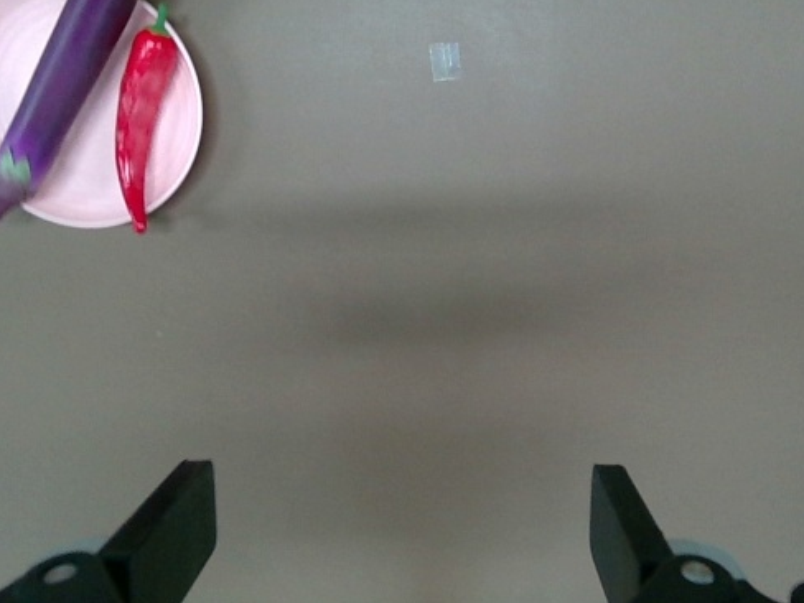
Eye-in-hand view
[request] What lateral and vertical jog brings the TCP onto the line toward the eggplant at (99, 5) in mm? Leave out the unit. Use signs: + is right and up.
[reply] [-245, +203]
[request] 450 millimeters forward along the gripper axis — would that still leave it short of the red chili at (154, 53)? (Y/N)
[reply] N.
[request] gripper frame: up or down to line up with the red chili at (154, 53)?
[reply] up
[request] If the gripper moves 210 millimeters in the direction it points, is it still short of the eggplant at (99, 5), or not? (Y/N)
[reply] Y.
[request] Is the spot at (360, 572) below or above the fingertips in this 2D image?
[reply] Below.
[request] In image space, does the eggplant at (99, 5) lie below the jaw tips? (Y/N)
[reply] N.
